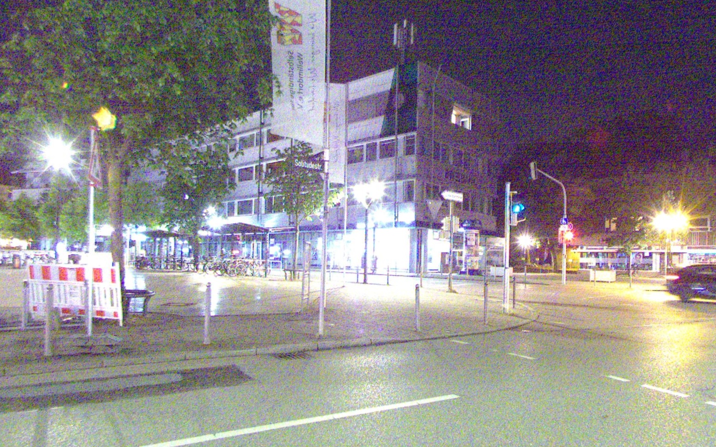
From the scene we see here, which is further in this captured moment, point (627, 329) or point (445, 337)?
point (627, 329)

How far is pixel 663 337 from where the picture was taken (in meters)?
8.91

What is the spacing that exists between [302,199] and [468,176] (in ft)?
83.4

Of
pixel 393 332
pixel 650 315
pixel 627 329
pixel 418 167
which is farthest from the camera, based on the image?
pixel 418 167

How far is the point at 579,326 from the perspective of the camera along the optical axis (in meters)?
10.2

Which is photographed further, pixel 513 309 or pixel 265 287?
pixel 265 287

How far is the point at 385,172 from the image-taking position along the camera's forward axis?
4010cm

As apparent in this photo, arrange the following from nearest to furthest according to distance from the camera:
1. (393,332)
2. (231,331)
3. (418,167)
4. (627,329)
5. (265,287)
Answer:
(231,331) → (393,332) → (627,329) → (265,287) → (418,167)

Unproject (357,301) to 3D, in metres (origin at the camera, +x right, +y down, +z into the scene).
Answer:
(-0.02, 2.07, 13.30)

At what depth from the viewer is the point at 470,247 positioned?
3755 cm

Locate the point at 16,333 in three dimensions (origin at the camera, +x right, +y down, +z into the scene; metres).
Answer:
(-5.26, 1.63, 7.55)

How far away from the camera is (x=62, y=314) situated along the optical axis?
9.27 meters

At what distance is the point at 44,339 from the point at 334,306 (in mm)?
6682

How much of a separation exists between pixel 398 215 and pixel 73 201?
3739 centimetres

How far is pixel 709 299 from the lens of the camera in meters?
17.7

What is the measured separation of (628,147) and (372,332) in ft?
223

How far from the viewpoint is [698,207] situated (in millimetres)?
46340

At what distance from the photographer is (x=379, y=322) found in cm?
1002

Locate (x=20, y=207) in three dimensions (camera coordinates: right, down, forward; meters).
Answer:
(-42.93, -1.95, 63.18)

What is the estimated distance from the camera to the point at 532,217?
48.1m

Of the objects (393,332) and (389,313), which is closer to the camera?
(393,332)

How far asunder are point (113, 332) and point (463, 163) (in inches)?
1578

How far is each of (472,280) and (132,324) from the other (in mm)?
20442
